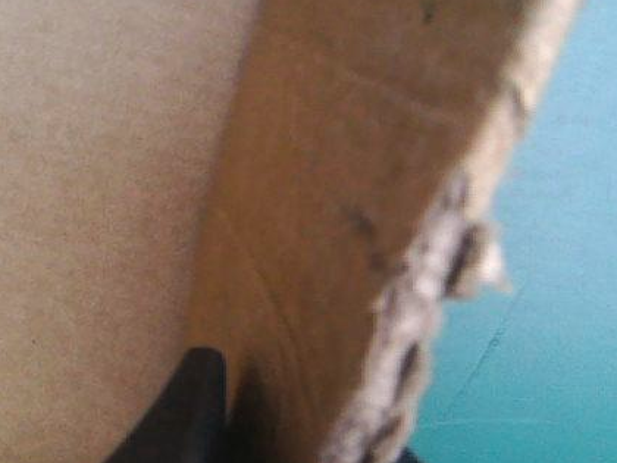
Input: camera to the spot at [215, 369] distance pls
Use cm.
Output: 10.9 centimeters.
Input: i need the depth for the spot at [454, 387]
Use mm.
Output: 186 millimeters.
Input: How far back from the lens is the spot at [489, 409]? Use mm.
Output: 188 millimeters.
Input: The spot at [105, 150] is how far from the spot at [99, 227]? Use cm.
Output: 1.7 centimeters.
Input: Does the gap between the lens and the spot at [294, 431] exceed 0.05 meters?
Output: Yes.
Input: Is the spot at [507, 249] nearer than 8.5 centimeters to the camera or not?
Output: No.
